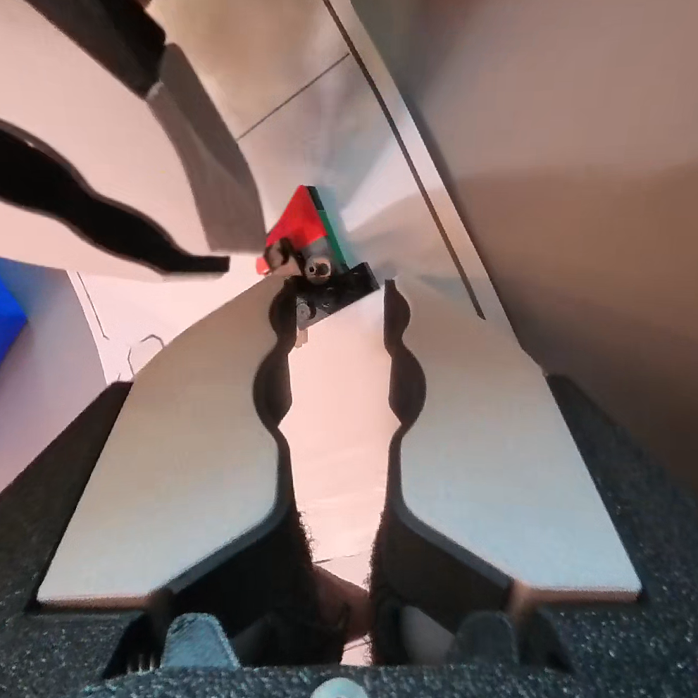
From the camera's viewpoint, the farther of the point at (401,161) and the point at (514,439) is the point at (401,161).
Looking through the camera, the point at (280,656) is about 16 centimeters away.
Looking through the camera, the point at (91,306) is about 20 centimeters away.
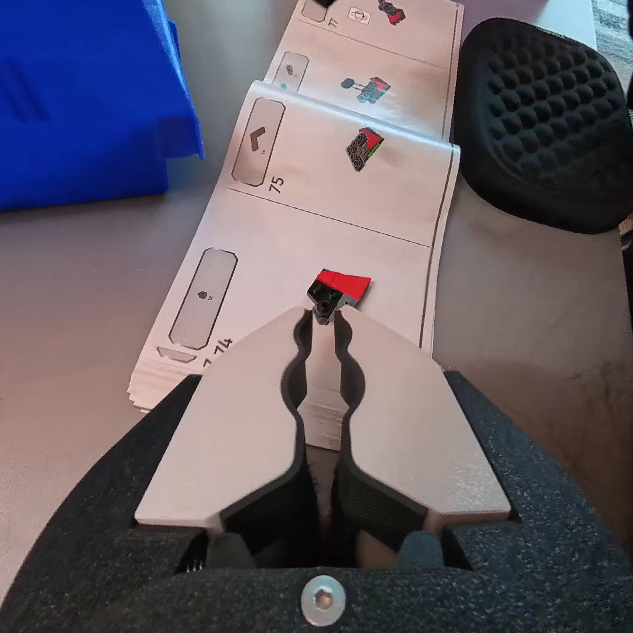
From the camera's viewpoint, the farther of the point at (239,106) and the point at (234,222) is the point at (239,106).
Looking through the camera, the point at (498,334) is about 20 centimeters away.
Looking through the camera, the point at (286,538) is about 14 centimeters away.
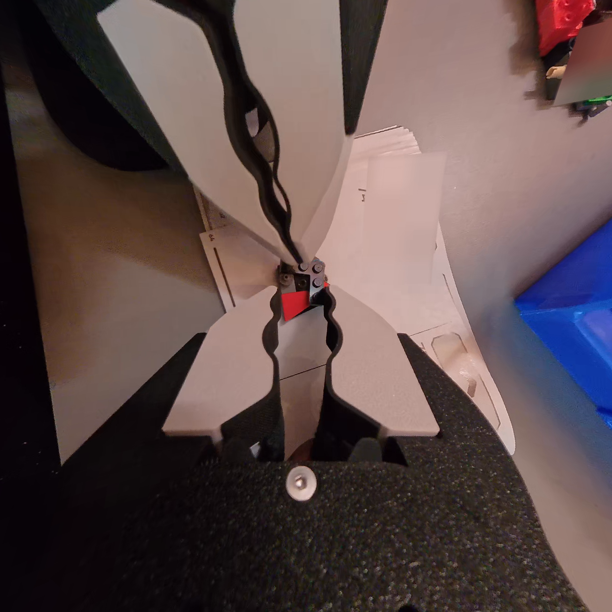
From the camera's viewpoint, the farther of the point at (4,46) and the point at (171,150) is the point at (4,46).
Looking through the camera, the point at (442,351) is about 15 centimeters away.
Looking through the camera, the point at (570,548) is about 15 centimeters away.
